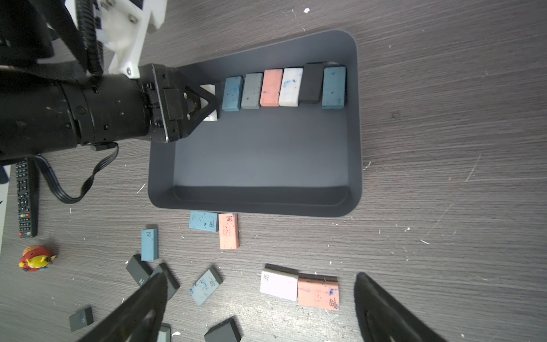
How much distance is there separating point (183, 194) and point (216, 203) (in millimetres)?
62

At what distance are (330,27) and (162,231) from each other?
0.37 metres

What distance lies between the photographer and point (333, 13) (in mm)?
250

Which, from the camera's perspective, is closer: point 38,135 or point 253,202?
point 38,135

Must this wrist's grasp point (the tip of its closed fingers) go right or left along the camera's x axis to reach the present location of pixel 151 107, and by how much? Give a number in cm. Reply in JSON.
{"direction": "left", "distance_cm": 10.9}

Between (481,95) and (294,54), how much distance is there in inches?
7.74

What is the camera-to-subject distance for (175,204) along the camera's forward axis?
280 millimetres

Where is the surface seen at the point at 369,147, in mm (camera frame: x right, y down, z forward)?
(120, -26, 220)

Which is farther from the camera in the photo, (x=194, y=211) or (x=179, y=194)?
(x=179, y=194)

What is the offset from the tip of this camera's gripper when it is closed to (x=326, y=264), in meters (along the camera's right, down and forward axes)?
(0.070, 0.050, 0.128)

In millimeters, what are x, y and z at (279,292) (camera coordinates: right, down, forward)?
(17, 135, 228)

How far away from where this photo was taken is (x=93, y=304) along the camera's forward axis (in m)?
0.34

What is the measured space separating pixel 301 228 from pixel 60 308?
19.22 inches

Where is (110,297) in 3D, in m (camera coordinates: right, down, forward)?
(-0.264, 0.201, 0.327)

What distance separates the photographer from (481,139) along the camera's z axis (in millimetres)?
188

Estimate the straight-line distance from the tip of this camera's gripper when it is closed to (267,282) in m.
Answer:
0.16

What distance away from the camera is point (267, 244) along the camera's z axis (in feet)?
0.82

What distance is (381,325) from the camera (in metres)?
0.07

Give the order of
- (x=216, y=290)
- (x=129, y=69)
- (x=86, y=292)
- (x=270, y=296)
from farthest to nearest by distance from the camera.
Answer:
(x=86, y=292) → (x=216, y=290) → (x=270, y=296) → (x=129, y=69)

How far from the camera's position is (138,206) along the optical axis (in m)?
0.33

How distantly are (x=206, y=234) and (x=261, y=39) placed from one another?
0.28 metres

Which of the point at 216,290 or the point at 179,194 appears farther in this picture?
the point at 179,194

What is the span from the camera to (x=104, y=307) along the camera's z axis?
1.078 feet

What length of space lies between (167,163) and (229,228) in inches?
5.42

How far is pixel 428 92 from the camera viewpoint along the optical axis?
207 millimetres

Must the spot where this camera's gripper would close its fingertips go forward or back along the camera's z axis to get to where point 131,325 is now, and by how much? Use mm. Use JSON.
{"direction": "back", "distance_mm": 24}

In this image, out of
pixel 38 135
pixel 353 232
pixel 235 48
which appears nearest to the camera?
pixel 38 135
